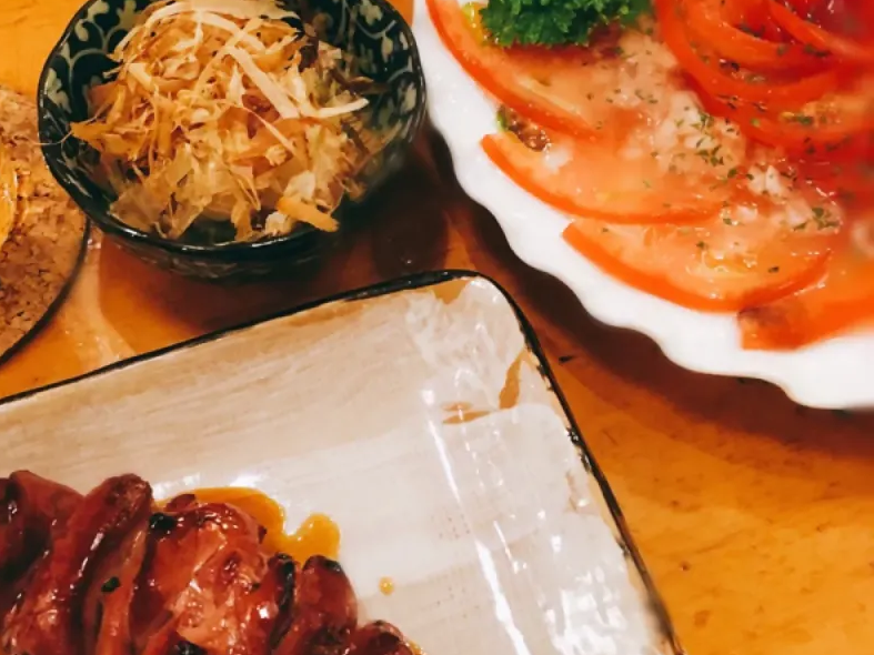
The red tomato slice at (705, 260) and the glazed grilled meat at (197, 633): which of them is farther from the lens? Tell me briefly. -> That's the red tomato slice.
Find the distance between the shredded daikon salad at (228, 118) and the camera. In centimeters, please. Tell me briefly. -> Approximately 39 centimetres.
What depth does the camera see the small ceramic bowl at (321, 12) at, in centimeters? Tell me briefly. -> It's roughly 41 centimetres from the lens.
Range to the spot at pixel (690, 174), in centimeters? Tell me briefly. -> About 39 centimetres from the camera.
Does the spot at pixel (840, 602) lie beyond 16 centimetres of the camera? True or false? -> True
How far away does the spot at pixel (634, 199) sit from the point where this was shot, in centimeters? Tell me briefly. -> 38 centimetres or so.
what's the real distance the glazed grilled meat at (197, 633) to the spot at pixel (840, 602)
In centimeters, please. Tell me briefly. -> My estimate is 14 centimetres.
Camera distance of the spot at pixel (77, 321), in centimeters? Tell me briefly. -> The spot at pixel (77, 321) sits about 39 centimetres away.
